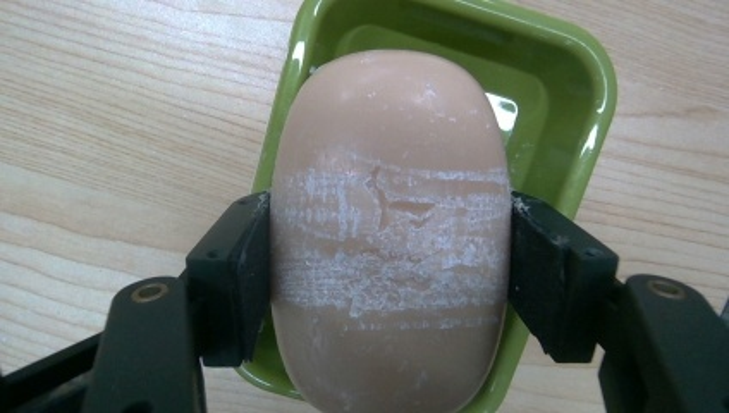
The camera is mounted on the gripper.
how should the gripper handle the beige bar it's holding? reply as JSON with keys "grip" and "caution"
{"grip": "gentle, even pressure from both sides", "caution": "surface is cracked and may be slippery if wet, so don't squeeze hard"}
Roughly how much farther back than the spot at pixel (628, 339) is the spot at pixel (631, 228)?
~0.082 metres
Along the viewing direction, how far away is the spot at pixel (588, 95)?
~0.105 metres
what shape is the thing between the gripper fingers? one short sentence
It's a rounded oval bar.
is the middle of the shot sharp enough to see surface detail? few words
Yes, fairly sharp, surface texture visible
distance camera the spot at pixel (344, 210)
~0.073 metres
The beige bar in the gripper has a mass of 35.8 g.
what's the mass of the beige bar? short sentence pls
The beige bar has a mass of 35.8 g.
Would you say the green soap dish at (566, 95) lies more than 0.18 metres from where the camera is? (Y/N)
N
